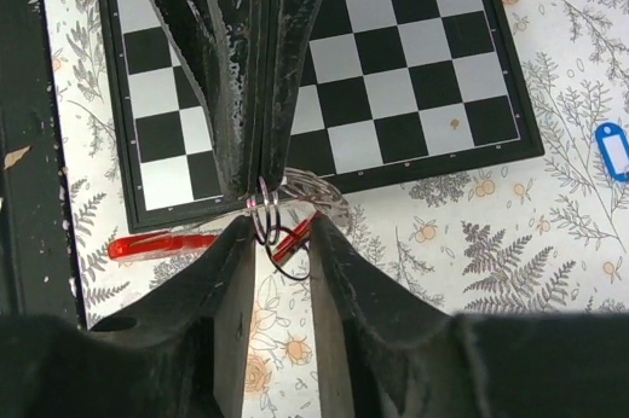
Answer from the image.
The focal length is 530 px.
In the camera image, with column numbers increasing rightward, does the blue-tagged key at (616, 150) have a larger or smaller column number than the gripper?
larger
If the gripper must move away from the blue-tagged key at (616, 150), should it shift left or right in this view?
left
If the left and right halves of the photo were swapped, would the part of the chessboard at (413, 110) end up in the left half?
yes
